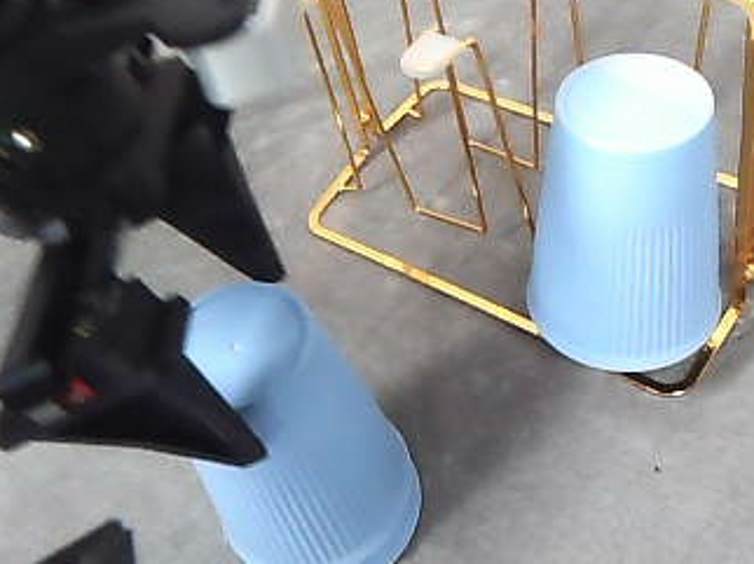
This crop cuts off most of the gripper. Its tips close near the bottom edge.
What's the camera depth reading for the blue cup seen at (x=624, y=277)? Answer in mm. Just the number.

398

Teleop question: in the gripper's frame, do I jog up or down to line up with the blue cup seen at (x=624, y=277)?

down

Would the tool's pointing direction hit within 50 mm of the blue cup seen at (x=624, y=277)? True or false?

false

